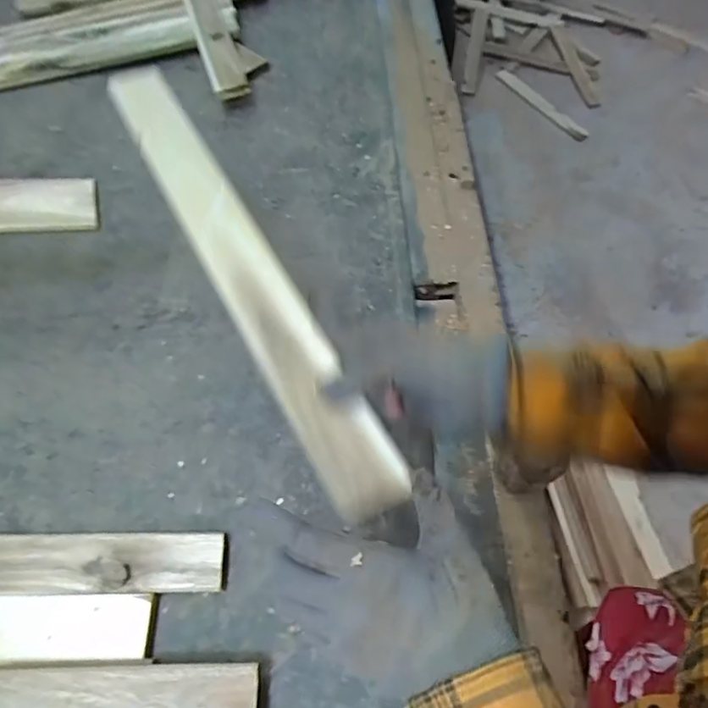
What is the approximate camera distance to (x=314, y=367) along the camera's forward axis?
0.362 meters

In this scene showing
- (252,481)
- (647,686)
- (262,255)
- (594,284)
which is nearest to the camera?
(647,686)

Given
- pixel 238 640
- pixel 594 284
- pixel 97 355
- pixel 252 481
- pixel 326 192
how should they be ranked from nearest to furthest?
pixel 238 640 → pixel 252 481 → pixel 97 355 → pixel 326 192 → pixel 594 284

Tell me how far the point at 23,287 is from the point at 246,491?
0.372 m

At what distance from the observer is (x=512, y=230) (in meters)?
1.750

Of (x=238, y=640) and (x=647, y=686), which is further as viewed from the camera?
(x=238, y=640)

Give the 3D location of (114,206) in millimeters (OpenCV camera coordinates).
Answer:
(-311, -192, 703)

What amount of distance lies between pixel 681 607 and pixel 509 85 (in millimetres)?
2076

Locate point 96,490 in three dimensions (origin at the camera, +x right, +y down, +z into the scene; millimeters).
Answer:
(-252, 134, 529)

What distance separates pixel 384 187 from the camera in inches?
28.59

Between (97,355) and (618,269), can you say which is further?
(618,269)

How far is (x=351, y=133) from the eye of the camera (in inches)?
30.51

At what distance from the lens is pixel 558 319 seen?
155.0 centimetres

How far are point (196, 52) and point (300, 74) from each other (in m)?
0.161

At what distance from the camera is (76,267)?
2.142 ft

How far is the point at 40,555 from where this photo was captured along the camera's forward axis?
0.485m

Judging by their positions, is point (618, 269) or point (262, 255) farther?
point (618, 269)

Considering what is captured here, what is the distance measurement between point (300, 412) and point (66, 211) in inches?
13.16

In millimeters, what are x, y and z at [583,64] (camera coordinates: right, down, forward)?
(940, -1187, 2220)

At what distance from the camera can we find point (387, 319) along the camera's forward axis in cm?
62.1

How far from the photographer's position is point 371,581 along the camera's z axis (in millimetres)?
263

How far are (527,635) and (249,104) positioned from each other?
76.0 centimetres

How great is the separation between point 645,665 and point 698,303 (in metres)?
1.626
